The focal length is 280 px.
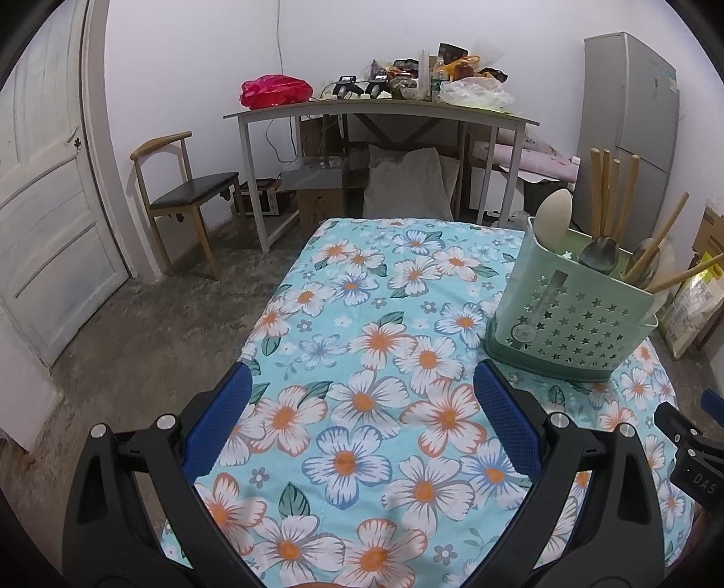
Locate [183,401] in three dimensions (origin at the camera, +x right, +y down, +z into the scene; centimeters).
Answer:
(-59.2, 37.3, 71.6)

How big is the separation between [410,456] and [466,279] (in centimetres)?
24.0

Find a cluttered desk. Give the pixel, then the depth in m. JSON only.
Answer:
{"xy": [374, 107], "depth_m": 0.837}

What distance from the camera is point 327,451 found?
19.8 centimetres

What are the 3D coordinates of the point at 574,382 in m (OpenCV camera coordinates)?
(0.240, 0.108, 0.235)

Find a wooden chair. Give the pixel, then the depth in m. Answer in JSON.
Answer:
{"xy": [181, 199], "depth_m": 1.009}

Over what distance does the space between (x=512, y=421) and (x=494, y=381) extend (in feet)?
0.065

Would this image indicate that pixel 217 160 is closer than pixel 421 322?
No

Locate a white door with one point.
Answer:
[45,181]

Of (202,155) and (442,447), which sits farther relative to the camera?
(202,155)

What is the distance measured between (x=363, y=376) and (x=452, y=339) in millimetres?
104

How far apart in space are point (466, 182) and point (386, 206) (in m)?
0.632

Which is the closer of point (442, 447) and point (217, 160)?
point (442, 447)

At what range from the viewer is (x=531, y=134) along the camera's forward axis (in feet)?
5.289

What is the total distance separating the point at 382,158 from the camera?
4.657ft

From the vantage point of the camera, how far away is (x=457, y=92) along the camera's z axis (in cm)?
81.9

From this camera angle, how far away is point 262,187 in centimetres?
167.6

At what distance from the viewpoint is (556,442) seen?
0.054 meters

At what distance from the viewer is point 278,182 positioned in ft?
5.710

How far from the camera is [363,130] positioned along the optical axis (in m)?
1.855
